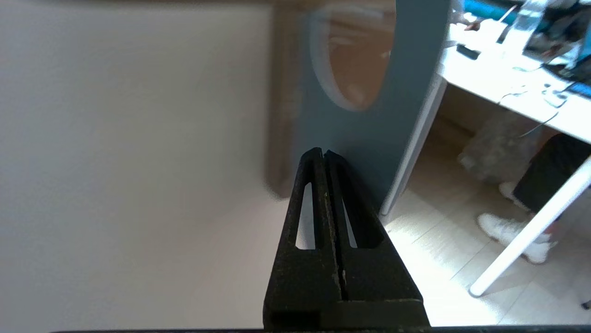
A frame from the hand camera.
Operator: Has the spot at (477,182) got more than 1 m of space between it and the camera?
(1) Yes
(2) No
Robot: 1
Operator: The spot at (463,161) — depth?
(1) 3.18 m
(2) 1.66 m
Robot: 2
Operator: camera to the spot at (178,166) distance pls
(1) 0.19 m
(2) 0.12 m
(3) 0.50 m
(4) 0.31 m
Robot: 1
